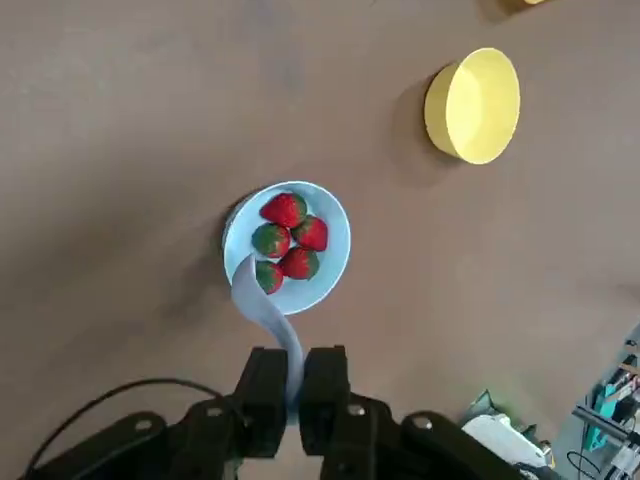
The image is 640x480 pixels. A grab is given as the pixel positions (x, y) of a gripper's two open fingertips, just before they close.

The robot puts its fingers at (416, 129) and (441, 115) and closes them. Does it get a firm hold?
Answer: Yes

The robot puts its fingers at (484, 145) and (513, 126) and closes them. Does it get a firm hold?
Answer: No

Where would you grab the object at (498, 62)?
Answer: [[466, 129], [472, 176]]

